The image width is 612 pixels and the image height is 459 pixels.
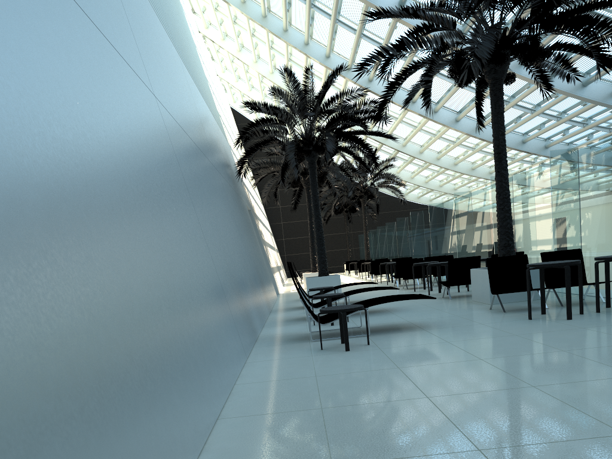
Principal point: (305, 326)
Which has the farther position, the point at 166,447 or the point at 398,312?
the point at 398,312

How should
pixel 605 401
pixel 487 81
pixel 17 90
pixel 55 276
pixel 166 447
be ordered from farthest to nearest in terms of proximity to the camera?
pixel 487 81 > pixel 605 401 > pixel 166 447 > pixel 17 90 > pixel 55 276

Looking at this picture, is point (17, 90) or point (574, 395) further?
point (574, 395)

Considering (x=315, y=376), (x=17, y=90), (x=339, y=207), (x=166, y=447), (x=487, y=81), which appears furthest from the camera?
(x=339, y=207)

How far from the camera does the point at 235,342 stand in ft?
19.6

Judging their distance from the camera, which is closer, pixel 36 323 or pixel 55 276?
pixel 36 323

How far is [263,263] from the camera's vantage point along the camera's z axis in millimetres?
16063

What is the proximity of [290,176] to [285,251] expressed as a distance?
2025 centimetres

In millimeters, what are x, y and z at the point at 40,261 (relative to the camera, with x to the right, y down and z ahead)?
(-1035, -253, 2030)

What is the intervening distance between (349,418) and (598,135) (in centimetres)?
2084

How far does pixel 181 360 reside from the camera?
140 inches

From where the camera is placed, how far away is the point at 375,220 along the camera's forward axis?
3639cm

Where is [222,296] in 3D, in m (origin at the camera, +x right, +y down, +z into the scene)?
(-0.99, -0.36, 6.17)

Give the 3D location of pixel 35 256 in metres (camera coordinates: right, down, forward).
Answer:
(-1.04, -0.27, 2.01)

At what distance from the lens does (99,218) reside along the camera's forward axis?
9.37 ft

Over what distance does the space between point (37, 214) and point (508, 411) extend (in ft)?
9.79

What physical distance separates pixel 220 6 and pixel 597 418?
25.5m

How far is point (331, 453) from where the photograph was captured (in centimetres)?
306

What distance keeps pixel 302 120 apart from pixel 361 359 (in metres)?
10.8

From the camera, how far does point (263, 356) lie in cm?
656

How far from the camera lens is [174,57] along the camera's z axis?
31.9 feet

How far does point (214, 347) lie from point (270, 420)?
1.20 m

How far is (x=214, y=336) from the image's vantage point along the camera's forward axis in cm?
493
